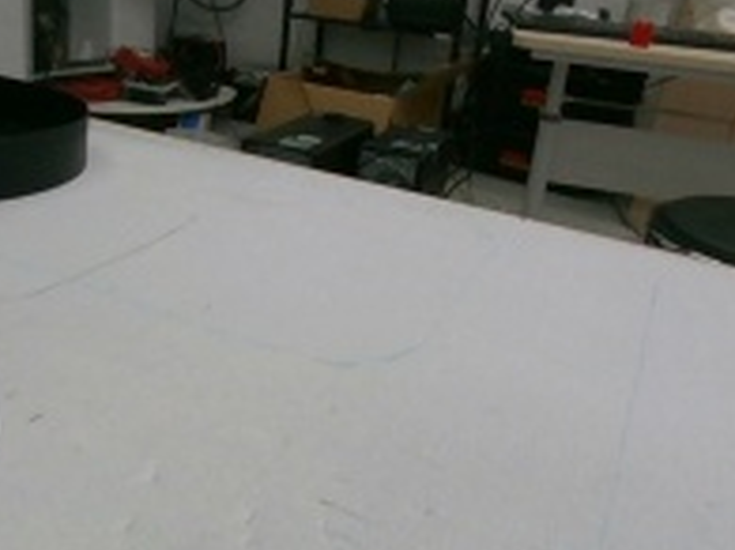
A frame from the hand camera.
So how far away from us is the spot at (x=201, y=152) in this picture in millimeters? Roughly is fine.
489 mm

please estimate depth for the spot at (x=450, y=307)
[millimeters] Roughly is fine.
327 mm

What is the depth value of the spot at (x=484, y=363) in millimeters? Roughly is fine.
287 mm

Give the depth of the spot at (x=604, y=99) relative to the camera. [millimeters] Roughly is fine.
2678 mm

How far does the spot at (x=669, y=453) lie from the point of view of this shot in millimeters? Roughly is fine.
249 mm

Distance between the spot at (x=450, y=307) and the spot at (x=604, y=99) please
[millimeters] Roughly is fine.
2524 mm

